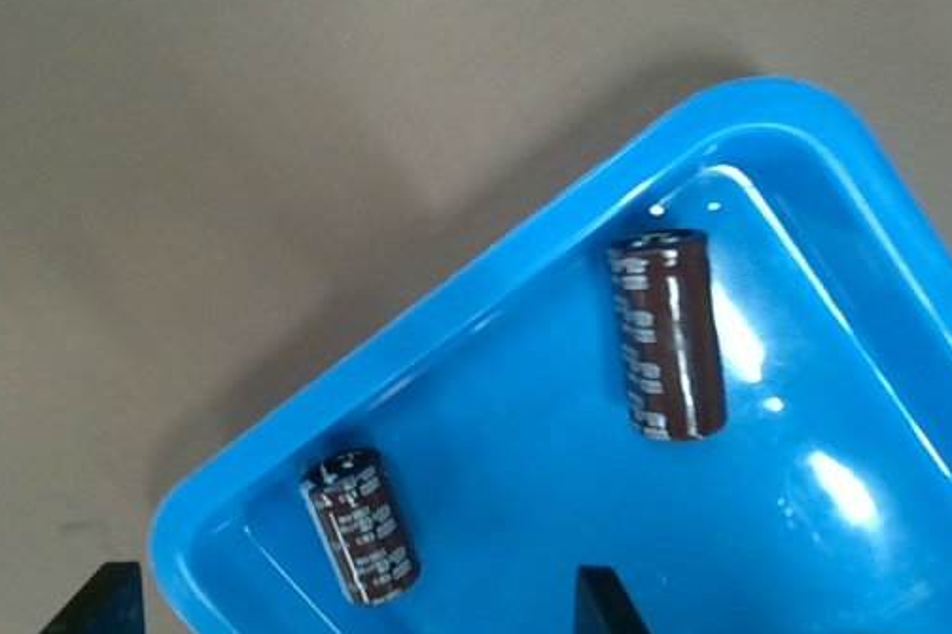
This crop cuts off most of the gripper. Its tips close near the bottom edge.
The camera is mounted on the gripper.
Are my fingertips within 3in of the dark brown capacitor located at column 657, row 267? Reply YES or NO.
NO.
